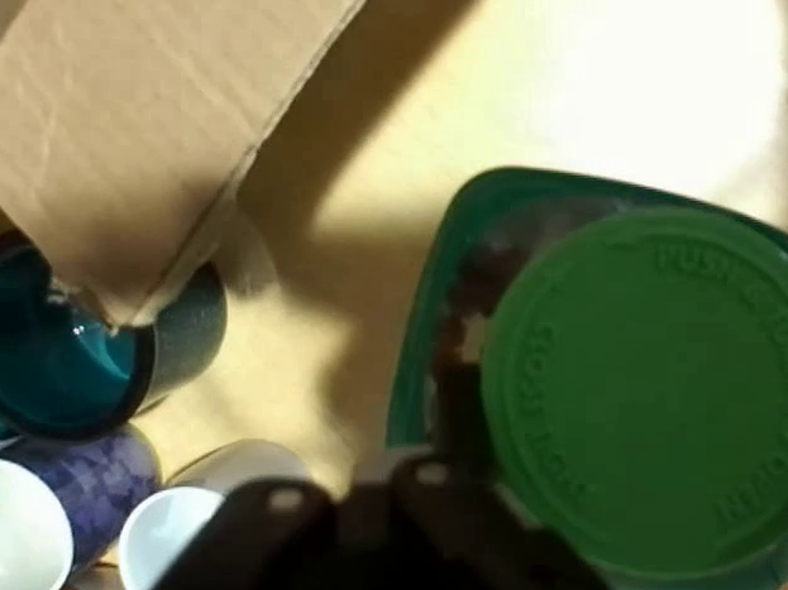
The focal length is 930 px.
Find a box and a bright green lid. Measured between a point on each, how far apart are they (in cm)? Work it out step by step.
Box: at (101, 80), depth ≈ 23.9 cm
Bright green lid: at (663, 354), depth ≈ 13.8 cm
Difference in the image plane ≈ 14.0 cm
Depth difference = 23.9 − 13.8 = 10.1 cm
Straight-line distance = √(difference in the image plane² + depth difference²) = √(14.0² + 10.1²) = 17.3 cm
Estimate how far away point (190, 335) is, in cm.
46.7
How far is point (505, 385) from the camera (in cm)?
13.9
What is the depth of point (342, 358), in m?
0.510
